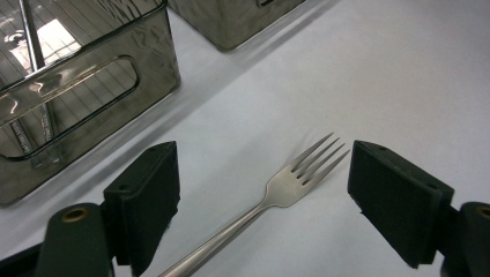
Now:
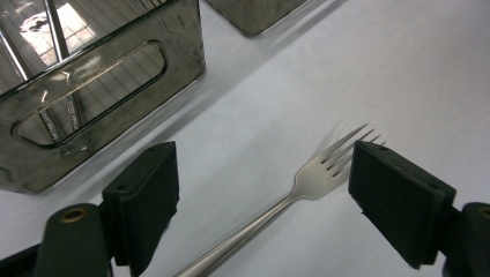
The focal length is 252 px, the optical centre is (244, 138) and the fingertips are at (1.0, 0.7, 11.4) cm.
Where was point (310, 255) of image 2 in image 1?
[280, 262]
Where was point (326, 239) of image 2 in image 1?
[296, 246]
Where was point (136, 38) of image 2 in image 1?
[110, 51]
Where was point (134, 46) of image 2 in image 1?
[107, 59]
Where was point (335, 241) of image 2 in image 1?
[306, 248]
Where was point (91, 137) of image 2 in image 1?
[64, 149]
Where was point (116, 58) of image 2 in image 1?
[89, 70]
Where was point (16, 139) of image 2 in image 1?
out of view
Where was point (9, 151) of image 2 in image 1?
out of view
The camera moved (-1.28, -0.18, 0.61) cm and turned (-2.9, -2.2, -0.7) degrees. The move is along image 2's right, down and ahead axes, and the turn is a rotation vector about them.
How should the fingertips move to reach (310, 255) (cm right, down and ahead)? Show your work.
In image 1: (280, 262)
Lens distortion: small
With the camera's turn undone = (280, 262) rotated by (2.9, 2.2, 0.7) degrees = (288, 248)
Parallax in x = 288 − 310 = -22 px
Pixels from centre = 288 − 244 = 44 px
Depth = (focal length × move right − pixels from centre × move ahead) ÷ parallax = (252 × (-1.28) − 44 × 0.61) ÷ (-22) = (-322.56 − 26.84) ÷ (-22) = -349.4 ÷ (-22) = 15.9 cm
Right of the camera = (x − centre x) × depth ÷ focal length = (310 − 244) × 15.9 ÷ 252 = 4.2 cm
Down from the camera = (y − centre y) × depth ÷ focal length = (255 − 138) × 15.9 ÷ 252 = 7.4 cm
From the fingertips = (right, down, depth) − fingertips = (4.2, 7.4, 15.9) − (1.0, 0.7, 11.4) = (3.2, 6.7, 4.5) cm
Between the fingers? no
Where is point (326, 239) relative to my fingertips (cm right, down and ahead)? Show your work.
In image 1: (296, 246)
Lens distortion: small
With the camera's turn undone = (296, 246) rotated by (2.9, 2.2, 0.7) degrees = (304, 233)
Parallax in x = 304 − 326 = -22 px
Pixels from centre = 304 − 244 = 60 px
Depth = (focal length × move right − pixels from centre × move ahead) ÷ parallax = (252 × (-1.28) − 60 × 0.61) ÷ (-22) = (-322.56 − 36.6) ÷ (-22) = -359.16 ÷ (-22) = 16.3 cm
Right of the camera = (x − centre x) × depth ÷ focal length = (326 − 244) × 16.3 ÷ 252 = 5.3 cm
Down from the camera = (y − centre y) × depth ÷ focal length = (239 − 138) × 16.3 ÷ 252 = 6.5 cm
From the fingertips = (right, down, depth) − fingertips = (5.3, 6.5, 16.3) − (1.0, 0.7, 11.4) = (4.3, 5.8, 4.9) cm
Between the fingers? no
